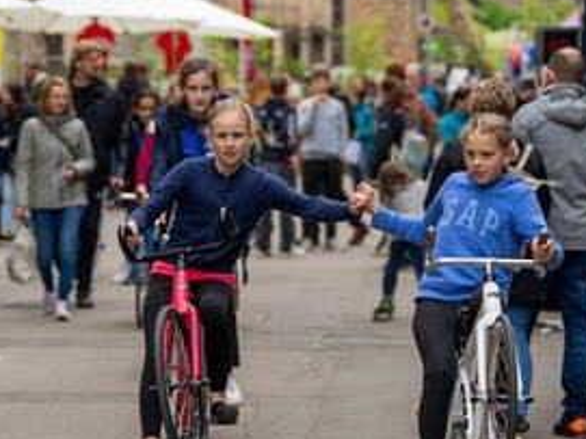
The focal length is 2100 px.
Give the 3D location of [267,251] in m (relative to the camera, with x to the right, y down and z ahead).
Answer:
(-0.31, 0.39, 25.16)

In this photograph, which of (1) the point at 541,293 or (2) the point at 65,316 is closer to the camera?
(1) the point at 541,293

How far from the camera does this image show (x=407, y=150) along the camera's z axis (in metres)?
25.7

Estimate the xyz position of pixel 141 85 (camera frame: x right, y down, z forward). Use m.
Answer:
(-1.81, -1.60, 25.07)

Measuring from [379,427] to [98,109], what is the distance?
6.42m

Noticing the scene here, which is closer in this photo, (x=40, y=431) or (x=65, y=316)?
(x=40, y=431)

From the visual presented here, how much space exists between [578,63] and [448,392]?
4.11 metres

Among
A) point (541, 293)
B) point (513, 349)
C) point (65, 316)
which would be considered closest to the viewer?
point (513, 349)

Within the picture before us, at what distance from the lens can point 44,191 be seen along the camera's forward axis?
1682 centimetres

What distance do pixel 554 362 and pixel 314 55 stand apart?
49287 millimetres

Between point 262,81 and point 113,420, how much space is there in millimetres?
36347

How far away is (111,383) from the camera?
1388 centimetres

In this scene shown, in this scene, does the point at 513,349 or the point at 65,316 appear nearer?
the point at 513,349

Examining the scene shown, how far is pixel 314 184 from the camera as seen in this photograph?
81.8 ft

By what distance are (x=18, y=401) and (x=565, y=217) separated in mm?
3772

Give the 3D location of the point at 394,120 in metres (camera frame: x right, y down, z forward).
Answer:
(1.08, -1.06, 22.32)

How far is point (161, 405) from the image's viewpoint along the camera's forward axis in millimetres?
8662

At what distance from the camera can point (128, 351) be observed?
51.0 feet

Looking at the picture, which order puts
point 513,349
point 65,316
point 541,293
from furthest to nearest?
1. point 65,316
2. point 541,293
3. point 513,349

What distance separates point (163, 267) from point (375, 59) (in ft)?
183

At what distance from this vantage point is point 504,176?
9260 millimetres

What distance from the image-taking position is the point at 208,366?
9523mm

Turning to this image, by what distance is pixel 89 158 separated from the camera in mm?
16684
